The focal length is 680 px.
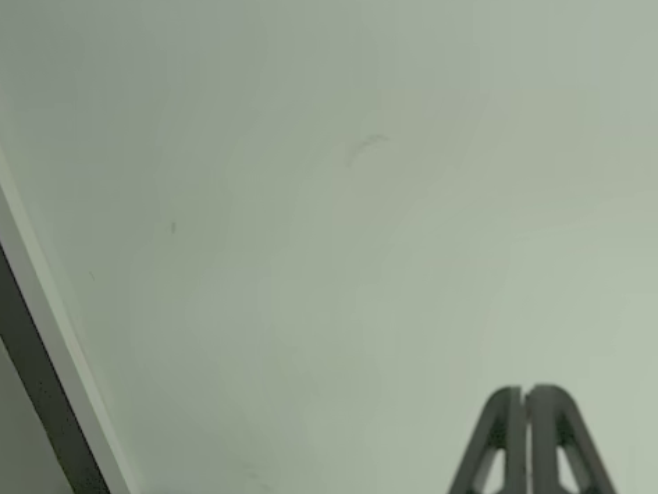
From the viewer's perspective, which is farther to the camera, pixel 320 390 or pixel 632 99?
pixel 320 390

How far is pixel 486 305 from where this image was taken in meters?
0.596

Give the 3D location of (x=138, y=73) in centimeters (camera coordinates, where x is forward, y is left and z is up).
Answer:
(59.1, 13.9, 12.9)

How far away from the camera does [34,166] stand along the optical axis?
652mm

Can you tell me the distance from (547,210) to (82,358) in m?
0.476

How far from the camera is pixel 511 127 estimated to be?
526 mm

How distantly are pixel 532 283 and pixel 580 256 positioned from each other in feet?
0.160

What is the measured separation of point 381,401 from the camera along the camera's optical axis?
67.0cm

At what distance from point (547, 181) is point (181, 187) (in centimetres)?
30.3

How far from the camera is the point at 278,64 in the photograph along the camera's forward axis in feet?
1.828

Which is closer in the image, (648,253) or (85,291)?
(648,253)

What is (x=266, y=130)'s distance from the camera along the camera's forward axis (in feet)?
1.911

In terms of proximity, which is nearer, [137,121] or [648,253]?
[648,253]

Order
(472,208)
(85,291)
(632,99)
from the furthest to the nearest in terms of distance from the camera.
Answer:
(85,291) → (472,208) → (632,99)

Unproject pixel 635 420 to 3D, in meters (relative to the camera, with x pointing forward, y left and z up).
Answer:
(0.605, -0.293, -0.167)

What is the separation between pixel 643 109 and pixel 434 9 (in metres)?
0.169

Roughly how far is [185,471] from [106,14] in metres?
0.458

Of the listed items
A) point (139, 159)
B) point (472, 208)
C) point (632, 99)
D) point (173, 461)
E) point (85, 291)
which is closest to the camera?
point (632, 99)

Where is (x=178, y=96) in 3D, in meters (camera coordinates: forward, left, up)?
(0.589, 0.110, 0.113)

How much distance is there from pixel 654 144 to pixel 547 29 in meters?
0.118

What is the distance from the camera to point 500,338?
60.5 cm

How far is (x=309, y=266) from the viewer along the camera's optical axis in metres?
0.625

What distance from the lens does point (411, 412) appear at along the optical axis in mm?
668
